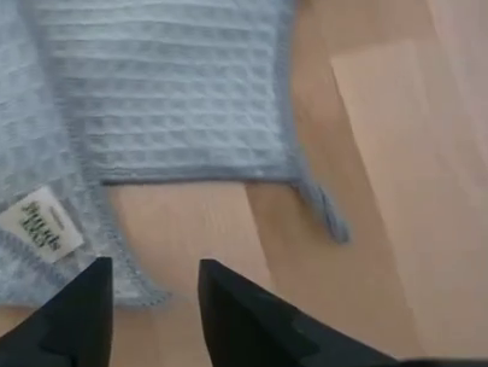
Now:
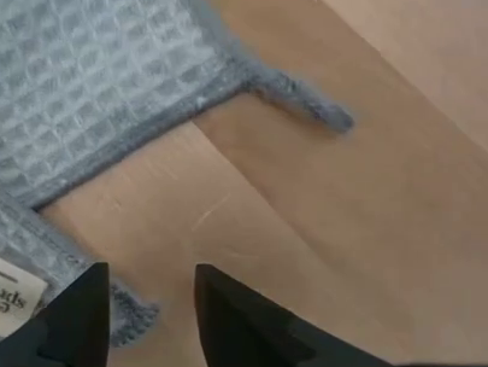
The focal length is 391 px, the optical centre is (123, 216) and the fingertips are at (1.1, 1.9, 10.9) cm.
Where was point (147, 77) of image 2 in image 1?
[233, 139]
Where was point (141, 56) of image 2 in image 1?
[235, 122]
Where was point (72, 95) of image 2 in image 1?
[174, 119]
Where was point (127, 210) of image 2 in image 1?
[168, 219]
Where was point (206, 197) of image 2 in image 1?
[228, 241]
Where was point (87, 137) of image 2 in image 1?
[170, 154]
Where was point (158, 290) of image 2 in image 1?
[169, 283]
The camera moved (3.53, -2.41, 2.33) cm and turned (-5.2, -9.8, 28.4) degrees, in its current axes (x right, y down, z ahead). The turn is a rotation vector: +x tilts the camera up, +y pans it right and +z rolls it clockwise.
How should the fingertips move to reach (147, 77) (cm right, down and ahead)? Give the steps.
Same point in image 1: (233, 139)
Lens distortion: small
Without the rotation = (233, 139) rotated by (5.2, 9.8, -28.4) degrees = (246, 33)
Disparity in x = 246 − 147 = 99 px
Pixels from centre = 246 − 123 = 123 px
Depth = (focal length × move right − pixels from centre × move ahead) / disparity = (391 × 3.53 − 123 × 2.33) / 99 = (1380.23 − 286.59) / 99 = 1093.64 / 99 = 11.0 cm
Right of the camera = (x − centre x) × depth / focal length = (147 − 123) × 11.0 / 391 = 0.7 cm
Down from the camera = (y − centre y) × depth / focal length = (77 − 216) × 11.0 / 391 = -3.9 cm
From the fingertips = (right, down, depth) − fingertips = (0.7, -3.9, 11.0) − (1.1, 1.9, 10.9) = (-0.4, -5.8, 0.1) cm
Would the fingertips close on that exact spot? no
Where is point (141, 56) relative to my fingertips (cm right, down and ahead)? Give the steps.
Same point in image 1: (235, 122)
Lens distortion: small
Without the rotation = (235, 122) rotated by (5.2, 9.8, -28.4) degrees = (240, 15)
Disparity in x = 240 − 141 = 99 px
Pixels from centre = 240 − 123 = 117 px
Depth = (focal length × move right − pixels from centre × move ahead) / disparity = (391 × 3.53 − 117 × 2.33) / 99 = (1380.23 − 272.61) / 99 = 1107.62 / 99 = 11.2 cm
Right of the camera = (x − centre x) × depth / focal length = (141 − 123) × 11.2 / 391 = 0.5 cm
Down from the camera = (y − centre y) × depth / focal length = (56 − 216) × 11.2 / 391 = -4.6 cm
From the fingertips = (right, down, depth) − fingertips = (0.5, -4.6, 11.2) − (1.1, 1.9, 10.9) = (-0.6, -6.5, 0.3) cm
Would the fingertips close on that exact spot? no
